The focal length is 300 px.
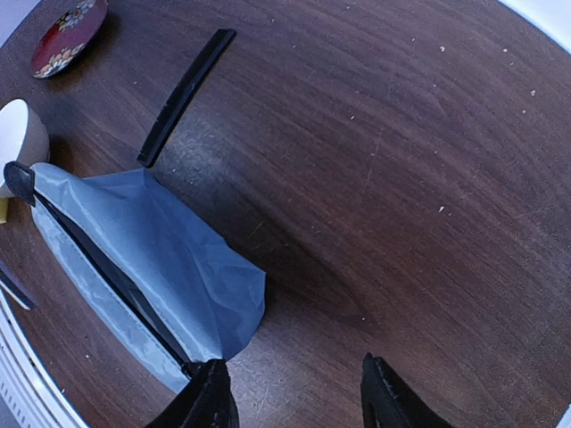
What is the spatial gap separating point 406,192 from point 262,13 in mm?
246

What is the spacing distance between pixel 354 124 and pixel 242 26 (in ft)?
0.56

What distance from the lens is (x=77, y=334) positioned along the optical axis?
234 millimetres

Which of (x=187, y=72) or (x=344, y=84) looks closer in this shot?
(x=344, y=84)

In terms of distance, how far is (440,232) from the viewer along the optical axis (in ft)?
0.72

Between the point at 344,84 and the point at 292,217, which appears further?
the point at 344,84

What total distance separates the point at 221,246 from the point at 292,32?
22.5 cm

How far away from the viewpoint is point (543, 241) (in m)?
0.21

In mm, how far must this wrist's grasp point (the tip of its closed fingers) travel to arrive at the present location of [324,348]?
132

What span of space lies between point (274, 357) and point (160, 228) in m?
0.13

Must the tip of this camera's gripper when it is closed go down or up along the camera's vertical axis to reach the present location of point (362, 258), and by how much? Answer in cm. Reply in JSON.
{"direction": "up", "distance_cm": 2.0}

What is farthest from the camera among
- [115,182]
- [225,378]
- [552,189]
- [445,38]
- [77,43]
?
[77,43]

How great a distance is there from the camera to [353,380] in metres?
0.20

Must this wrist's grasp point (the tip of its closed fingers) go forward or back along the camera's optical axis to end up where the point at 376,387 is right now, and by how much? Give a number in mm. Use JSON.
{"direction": "back", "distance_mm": 18}

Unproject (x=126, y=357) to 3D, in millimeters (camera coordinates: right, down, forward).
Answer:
(-148, 131, 225)

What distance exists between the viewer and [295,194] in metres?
0.24

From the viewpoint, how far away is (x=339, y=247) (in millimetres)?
227

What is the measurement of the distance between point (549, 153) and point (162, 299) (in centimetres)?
34.8

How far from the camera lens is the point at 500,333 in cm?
19.7

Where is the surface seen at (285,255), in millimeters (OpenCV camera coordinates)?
(-3, 33, 230)

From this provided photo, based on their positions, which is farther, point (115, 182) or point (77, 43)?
point (77, 43)

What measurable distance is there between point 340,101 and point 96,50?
335mm

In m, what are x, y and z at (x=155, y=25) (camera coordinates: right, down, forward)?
(-0.169, -0.235, 0.305)

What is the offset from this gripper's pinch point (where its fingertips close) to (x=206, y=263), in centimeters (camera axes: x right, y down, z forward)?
(-5.7, -2.0, 10.2)

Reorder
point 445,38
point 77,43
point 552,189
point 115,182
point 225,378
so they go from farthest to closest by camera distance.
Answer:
point 77,43, point 445,38, point 552,189, point 115,182, point 225,378

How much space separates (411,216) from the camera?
0.741 feet

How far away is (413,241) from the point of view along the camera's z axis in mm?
222
